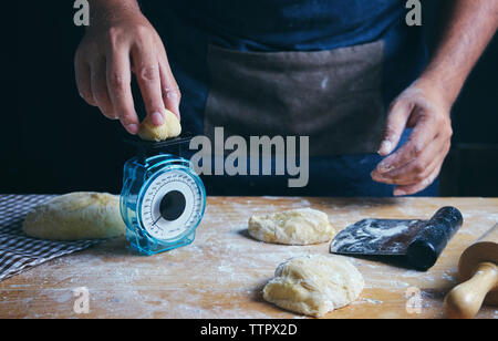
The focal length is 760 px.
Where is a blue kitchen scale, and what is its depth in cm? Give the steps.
Pixel: (161, 196)
Edge pixels: (159, 142), (162, 251)
Size in pixels = √((162 − 159)² + (251 − 142)²) = 109 px
True size ≈ 13.1 cm
Depth = focal length × true size / size in pixels = 760 × 13.1 / 109 = 91.3 cm
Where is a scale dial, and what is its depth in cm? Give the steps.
Pixel: (170, 205)
Edge pixels: (159, 239), (184, 171)
Size in pixels = √((184 − 159)² + (239 − 171)²) = 72 px
True size ≈ 8.7 cm
Depth = focal length × true size / size in pixels = 760 × 8.7 / 72 = 91.8 cm
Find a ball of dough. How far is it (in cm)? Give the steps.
Pixel: (76, 217)
Edge pixels: (24, 221), (120, 214)
Size in pixels = √((120 − 24)² + (221 − 214)²) = 96 px
True size ≈ 12.0 cm
Depth = focal length × true size / size in pixels = 760 × 12.0 / 96 = 95.0 cm
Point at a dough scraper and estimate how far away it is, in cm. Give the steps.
Pixel: (401, 238)
Edge pixels: (330, 245), (456, 231)
Size in pixels = √((456 − 330)² + (245 − 231)²) = 127 px
True size ≈ 15.1 cm
Depth = focal length × true size / size in pixels = 760 × 15.1 / 127 = 90.4 cm
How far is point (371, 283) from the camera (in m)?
0.835
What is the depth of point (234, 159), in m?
1.171
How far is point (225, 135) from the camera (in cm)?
118.6
